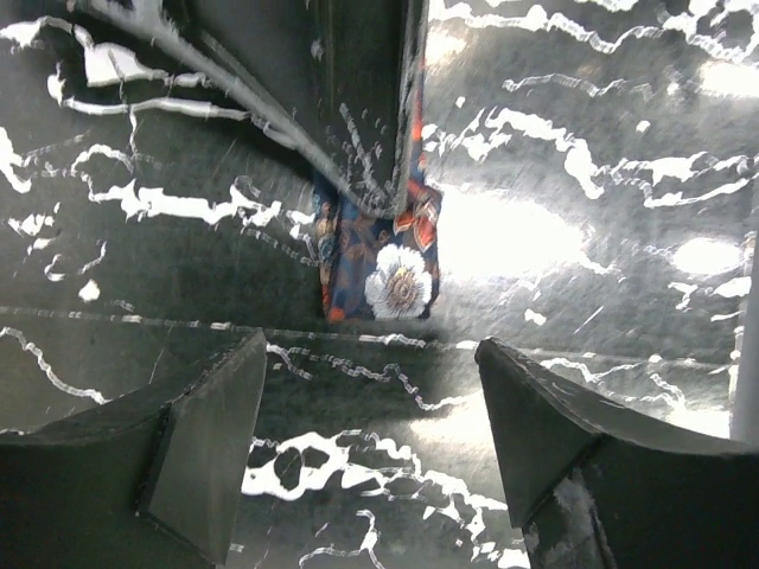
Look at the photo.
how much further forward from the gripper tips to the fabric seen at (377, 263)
0.8 in

